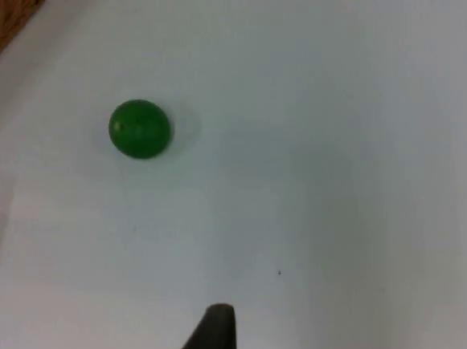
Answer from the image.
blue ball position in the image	not found
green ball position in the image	(141, 128)
